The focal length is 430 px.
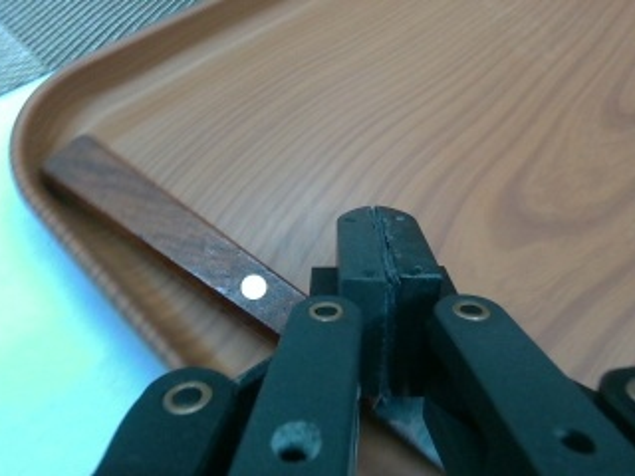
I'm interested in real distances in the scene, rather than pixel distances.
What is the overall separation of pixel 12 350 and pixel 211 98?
0.288 ft

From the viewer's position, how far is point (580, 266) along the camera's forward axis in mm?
128

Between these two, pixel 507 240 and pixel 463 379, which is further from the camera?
pixel 507 240

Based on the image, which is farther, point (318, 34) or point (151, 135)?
point (318, 34)

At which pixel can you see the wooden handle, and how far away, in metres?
(173, 242), 0.104 metres

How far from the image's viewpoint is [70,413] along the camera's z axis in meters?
0.096

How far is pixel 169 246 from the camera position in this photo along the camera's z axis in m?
0.104

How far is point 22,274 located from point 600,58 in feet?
0.716

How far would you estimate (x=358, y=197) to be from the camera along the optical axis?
5.05 inches

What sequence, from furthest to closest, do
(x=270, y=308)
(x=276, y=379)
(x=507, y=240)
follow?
(x=507, y=240)
(x=270, y=308)
(x=276, y=379)

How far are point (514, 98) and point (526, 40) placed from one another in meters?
0.035

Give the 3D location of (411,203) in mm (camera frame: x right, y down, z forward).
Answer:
(29, -10, 130)

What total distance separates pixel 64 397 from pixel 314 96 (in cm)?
11.1

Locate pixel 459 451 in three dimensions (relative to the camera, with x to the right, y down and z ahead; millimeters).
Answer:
(23, 34, 68)

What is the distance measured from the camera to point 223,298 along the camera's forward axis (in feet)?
0.346

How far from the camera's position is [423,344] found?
8.1 centimetres

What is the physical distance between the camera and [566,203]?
138mm

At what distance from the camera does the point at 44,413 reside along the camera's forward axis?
0.096 m
